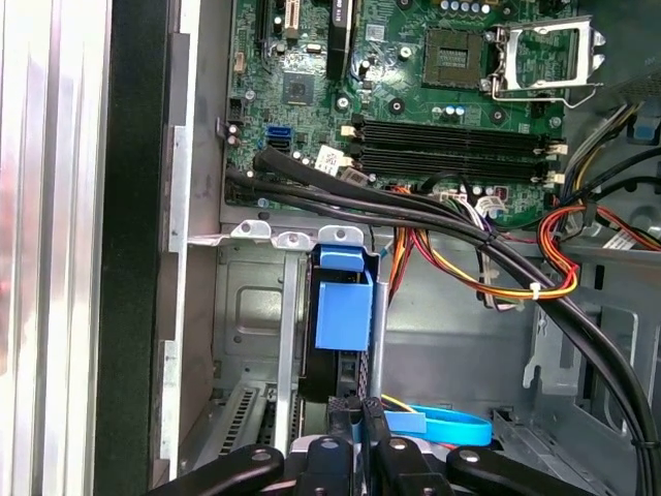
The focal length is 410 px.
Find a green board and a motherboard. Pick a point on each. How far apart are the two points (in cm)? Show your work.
Green board: at (386, 28), depth ~ 29.2 cm
Motherboard: at (368, 90), depth ~ 29.2 cm
Difference across the image ~ 4.7 cm
Depth difference = 29.2 - 29.2 = 0.0 cm
Straight-line distance = sqrt(difference across the image**2 + depth difference**2) = sqrt(4.7**2 + 0.0**2) = 4.7 cm
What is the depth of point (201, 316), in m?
0.269
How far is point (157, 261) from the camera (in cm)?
13.9
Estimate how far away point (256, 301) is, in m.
0.311
